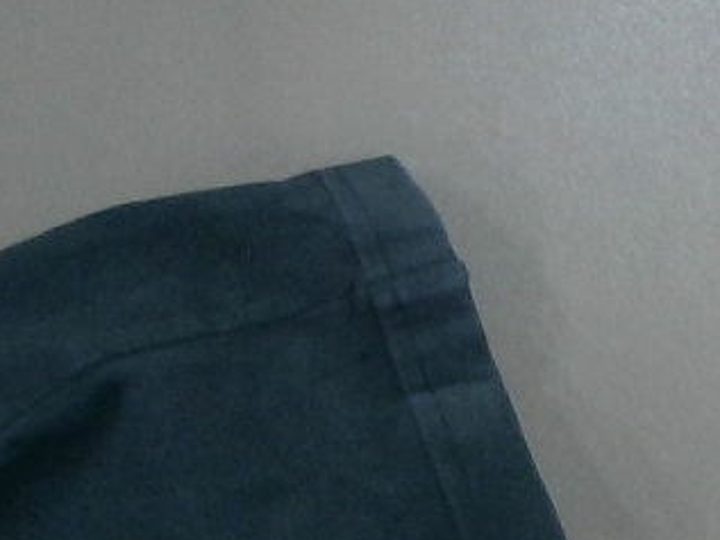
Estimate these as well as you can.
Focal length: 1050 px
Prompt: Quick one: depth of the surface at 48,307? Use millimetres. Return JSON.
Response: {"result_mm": 266}

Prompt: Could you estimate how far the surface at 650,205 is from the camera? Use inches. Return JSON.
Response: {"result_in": 10.7}

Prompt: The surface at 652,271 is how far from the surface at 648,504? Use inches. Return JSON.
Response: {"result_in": 2.3}

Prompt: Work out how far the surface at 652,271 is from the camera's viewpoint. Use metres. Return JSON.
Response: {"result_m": 0.268}

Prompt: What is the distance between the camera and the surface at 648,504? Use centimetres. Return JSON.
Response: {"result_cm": 25.5}

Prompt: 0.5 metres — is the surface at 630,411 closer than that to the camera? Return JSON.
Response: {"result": true}

